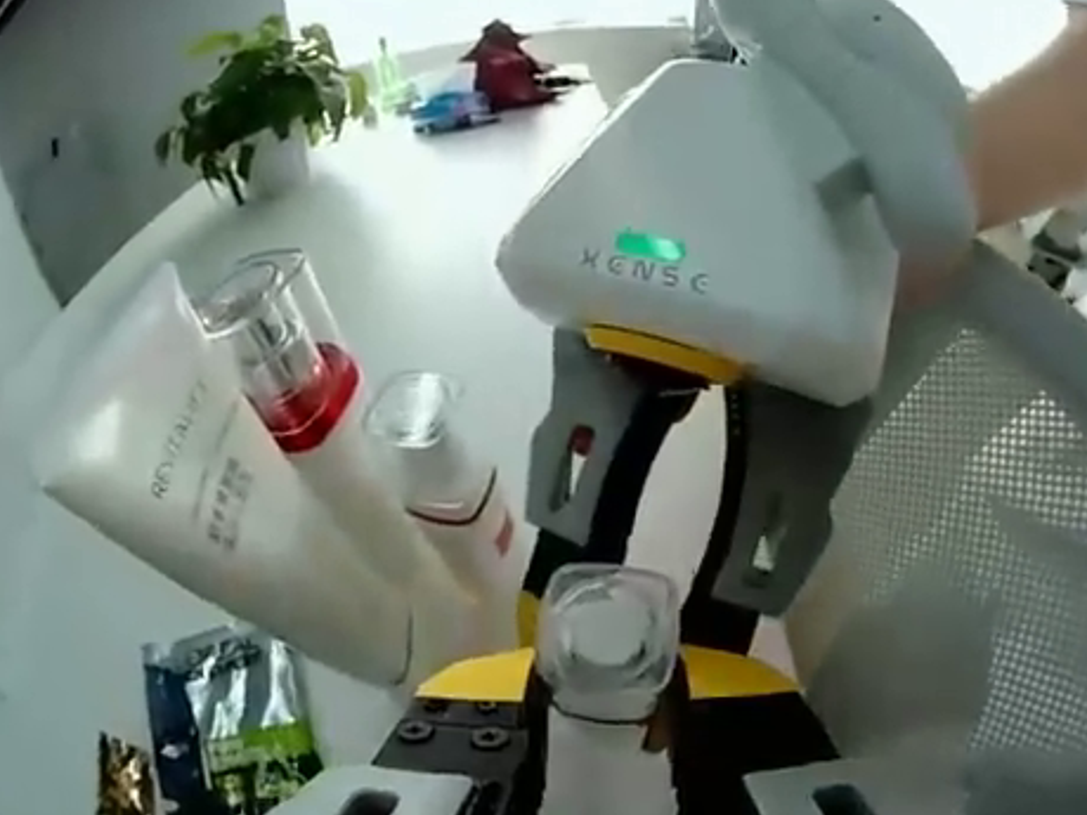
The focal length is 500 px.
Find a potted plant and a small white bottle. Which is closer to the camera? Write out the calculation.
Potted plant: at (280, 93), depth ≈ 55.0 cm
Small white bottle: at (447, 483), depth ≈ 14.7 cm
Depths: 14.7 < 55.0
Closer: small white bottle
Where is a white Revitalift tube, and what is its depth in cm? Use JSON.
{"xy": [173, 504], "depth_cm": 7.4}
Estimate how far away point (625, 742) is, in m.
0.18
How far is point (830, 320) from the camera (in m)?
0.07
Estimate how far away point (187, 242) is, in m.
0.63
